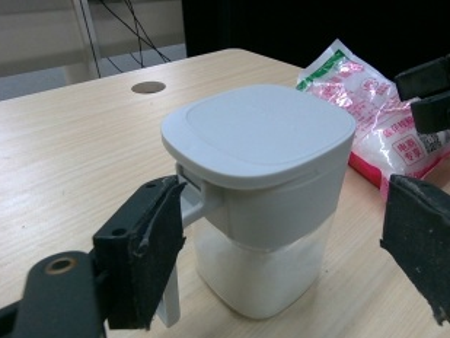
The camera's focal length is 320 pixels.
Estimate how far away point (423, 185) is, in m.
0.09
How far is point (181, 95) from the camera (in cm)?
45.1
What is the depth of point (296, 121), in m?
0.15
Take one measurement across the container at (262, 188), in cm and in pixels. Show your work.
Physical span: about 12.8 cm
Opposite edges: (247, 86), (299, 296)
Span in the image = sqrt((299 - 247)^2 + (296 - 86)^2) = 216 px
